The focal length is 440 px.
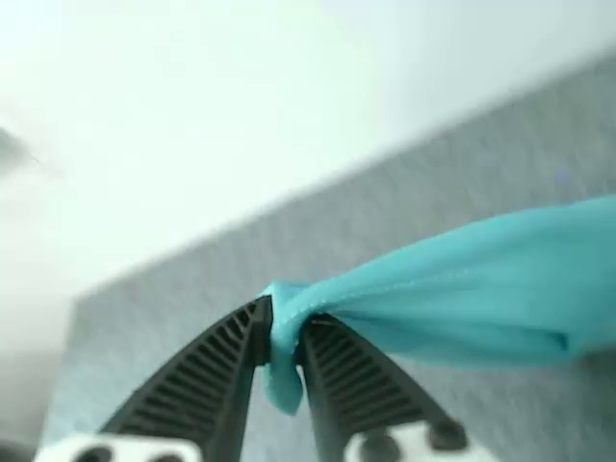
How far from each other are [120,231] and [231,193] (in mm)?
169

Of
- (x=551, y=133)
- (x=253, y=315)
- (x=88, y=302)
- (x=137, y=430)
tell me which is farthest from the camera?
(x=88, y=302)

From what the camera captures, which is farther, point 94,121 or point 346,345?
point 94,121

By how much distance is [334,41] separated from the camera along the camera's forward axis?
0.449 metres

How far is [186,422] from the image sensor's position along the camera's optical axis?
84mm

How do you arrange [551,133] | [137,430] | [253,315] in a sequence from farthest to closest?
1. [551,133]
2. [253,315]
3. [137,430]

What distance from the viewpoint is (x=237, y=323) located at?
0.393ft

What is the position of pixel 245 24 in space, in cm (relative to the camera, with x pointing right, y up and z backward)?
(-5.2, 19.5, -42.2)

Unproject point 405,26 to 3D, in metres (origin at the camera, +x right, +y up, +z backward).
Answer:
(0.108, 0.205, -0.448)

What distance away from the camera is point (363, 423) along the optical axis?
8.4 cm

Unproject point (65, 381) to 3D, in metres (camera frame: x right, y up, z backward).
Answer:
(-0.273, -0.180, -0.513)

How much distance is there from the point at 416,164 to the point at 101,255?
1.537 ft

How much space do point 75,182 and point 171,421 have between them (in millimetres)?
528

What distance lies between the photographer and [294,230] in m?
0.504

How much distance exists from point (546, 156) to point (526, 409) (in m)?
0.226

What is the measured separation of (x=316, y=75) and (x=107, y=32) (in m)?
0.208

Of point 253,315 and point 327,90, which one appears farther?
point 327,90

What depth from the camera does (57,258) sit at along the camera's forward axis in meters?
0.643

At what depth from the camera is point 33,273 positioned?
662mm

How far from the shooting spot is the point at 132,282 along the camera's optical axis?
0.572 m

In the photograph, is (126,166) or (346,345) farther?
(126,166)

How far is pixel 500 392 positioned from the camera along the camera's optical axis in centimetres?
32.7

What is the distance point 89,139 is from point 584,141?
505 mm
